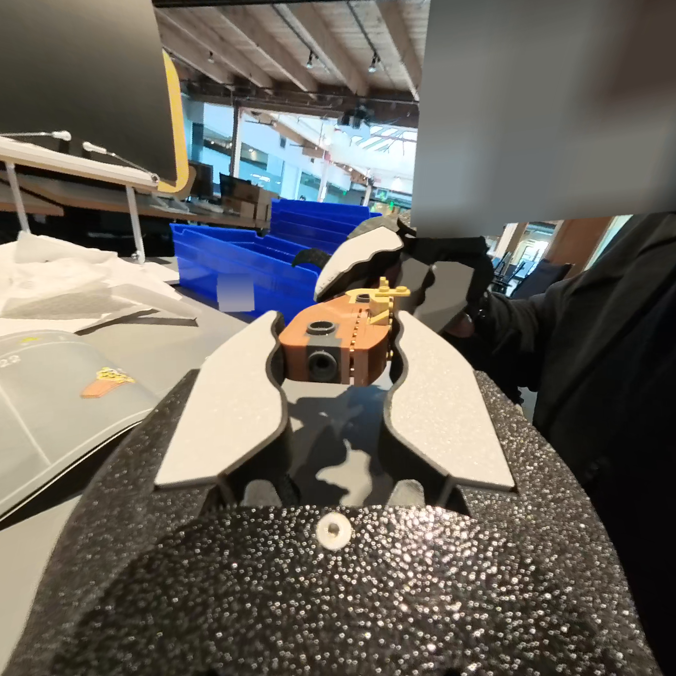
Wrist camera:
pixel (631,532) depth estimate (cm)	18.0
further back: pixel (92,188) or pixel (634,263)	pixel (92,188)
pixel (368,410) depth (from camera) (cm)	30.2
pixel (584,251) depth (from camera) (cm)	135.9
viewer distance to pixel (653,306) (cm)	22.0
camera range to pixel (120,252) (cm)	168.9
